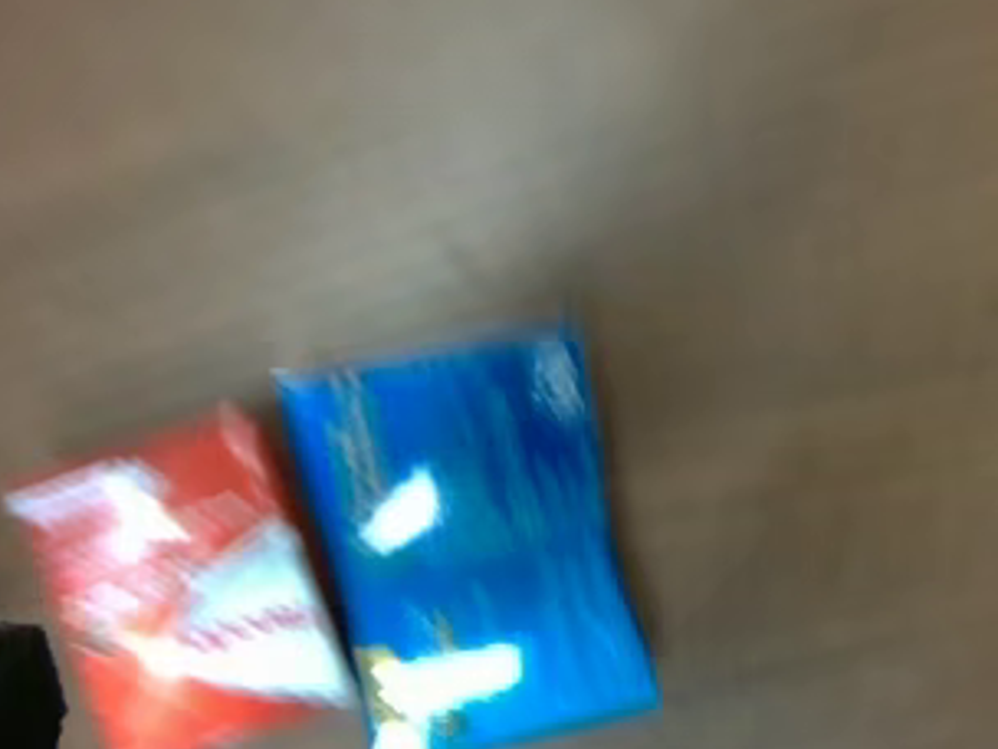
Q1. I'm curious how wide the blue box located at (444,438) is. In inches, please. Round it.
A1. 3in

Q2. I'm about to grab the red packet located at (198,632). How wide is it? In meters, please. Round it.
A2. 0.07m

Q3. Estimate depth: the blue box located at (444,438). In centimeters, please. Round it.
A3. 29cm

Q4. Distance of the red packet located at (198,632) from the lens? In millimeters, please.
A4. 296mm

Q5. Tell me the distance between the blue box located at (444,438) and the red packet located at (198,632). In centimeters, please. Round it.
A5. 9cm

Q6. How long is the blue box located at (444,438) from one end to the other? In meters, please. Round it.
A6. 0.11m

